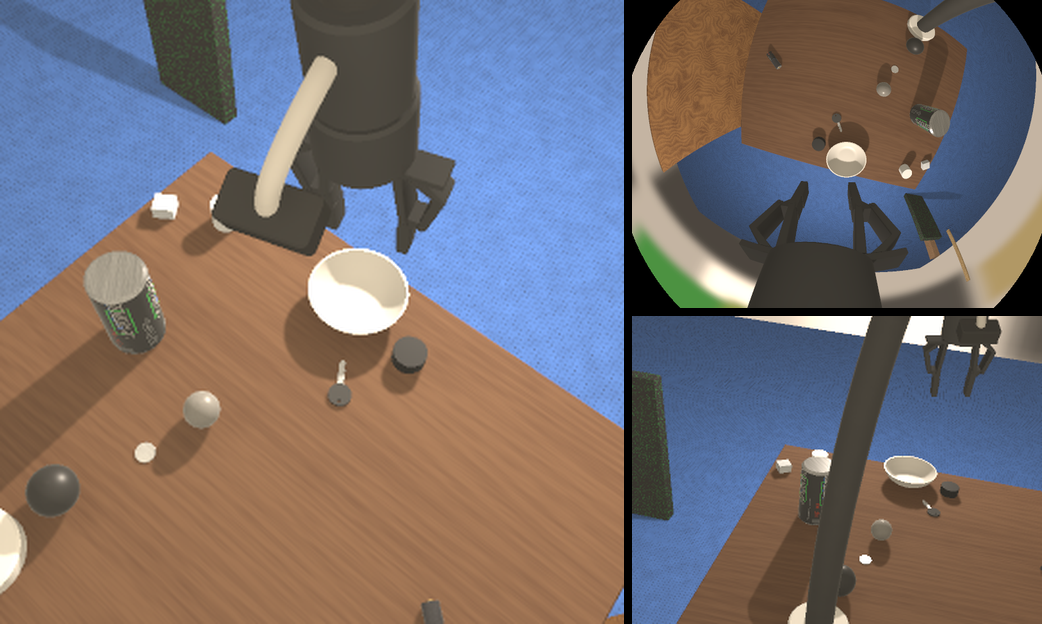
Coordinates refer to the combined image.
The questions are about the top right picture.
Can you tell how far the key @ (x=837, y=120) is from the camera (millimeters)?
384 millimeters
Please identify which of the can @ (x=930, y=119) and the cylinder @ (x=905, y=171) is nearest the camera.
The can
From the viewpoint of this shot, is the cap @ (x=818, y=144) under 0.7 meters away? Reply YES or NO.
YES
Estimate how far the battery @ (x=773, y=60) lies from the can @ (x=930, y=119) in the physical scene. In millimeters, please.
438 millimeters
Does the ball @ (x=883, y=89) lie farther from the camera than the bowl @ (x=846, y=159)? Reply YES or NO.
NO
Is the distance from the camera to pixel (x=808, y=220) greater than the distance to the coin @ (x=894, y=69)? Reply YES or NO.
YES
